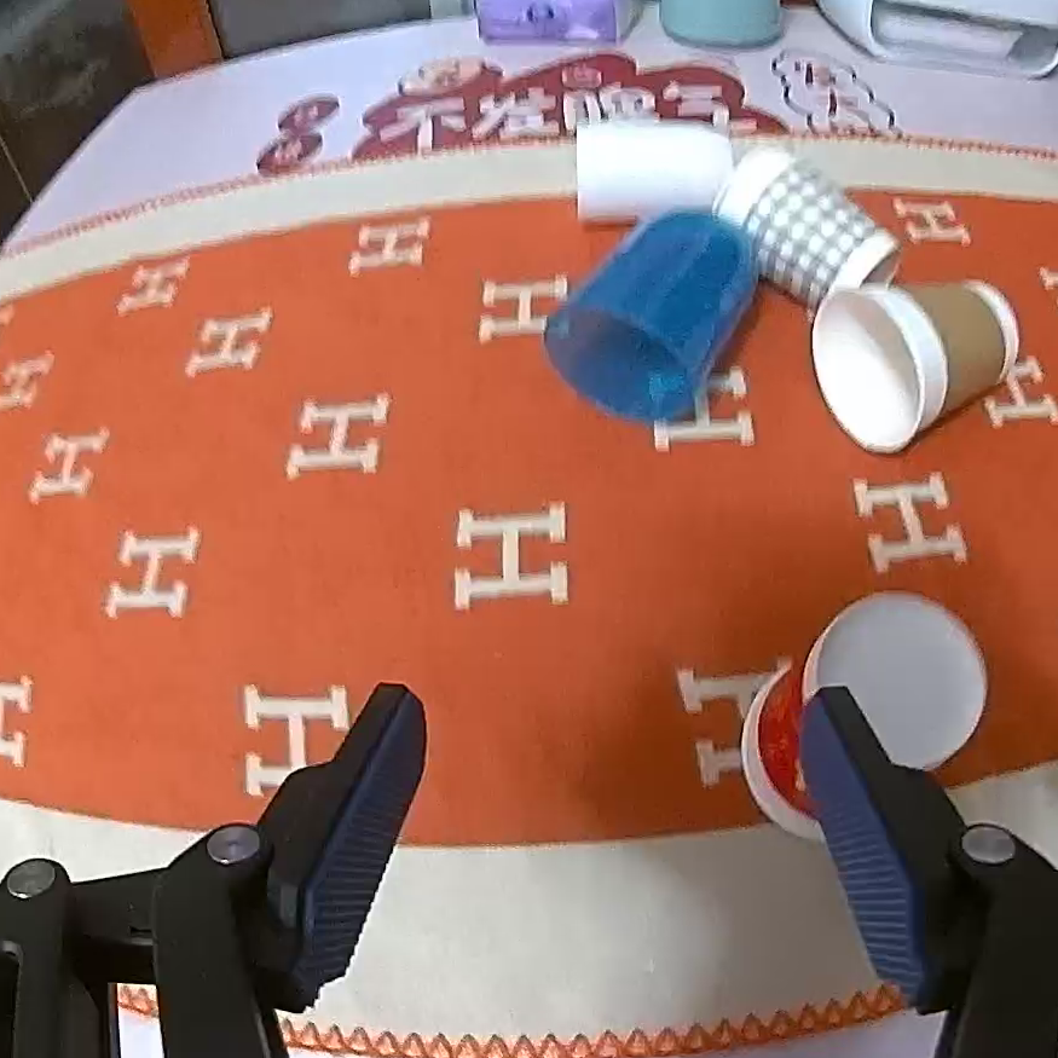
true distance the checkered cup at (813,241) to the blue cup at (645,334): 11.9 centimeters
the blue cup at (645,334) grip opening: 7.2 centimeters
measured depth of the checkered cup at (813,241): 36.7 centimeters
